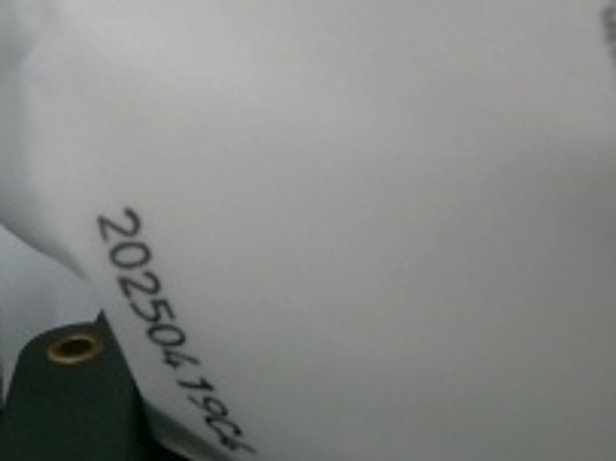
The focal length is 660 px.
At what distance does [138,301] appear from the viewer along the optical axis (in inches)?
2.96

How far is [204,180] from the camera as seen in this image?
0.064 m

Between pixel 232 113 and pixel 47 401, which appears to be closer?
pixel 232 113

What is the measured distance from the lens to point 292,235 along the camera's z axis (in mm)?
62

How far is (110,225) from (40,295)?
0.263m

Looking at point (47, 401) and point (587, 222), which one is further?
point (47, 401)

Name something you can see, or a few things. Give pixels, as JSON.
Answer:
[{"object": "printed date code", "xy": [168, 332]}]

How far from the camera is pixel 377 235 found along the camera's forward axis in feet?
0.191

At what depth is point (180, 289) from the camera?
0.071 metres

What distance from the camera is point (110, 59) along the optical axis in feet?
0.211

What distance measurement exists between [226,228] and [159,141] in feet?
0.036

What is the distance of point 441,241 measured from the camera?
5.6cm

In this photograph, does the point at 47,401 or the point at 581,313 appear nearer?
the point at 581,313

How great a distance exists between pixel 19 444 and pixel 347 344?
0.040 m

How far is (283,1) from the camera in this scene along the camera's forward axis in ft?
0.192

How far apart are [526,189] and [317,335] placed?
0.080 ft

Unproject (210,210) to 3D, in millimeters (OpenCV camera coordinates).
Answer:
(-10, -2, 65)

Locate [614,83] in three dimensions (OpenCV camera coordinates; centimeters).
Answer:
(2.3, -1.1, 4.9)
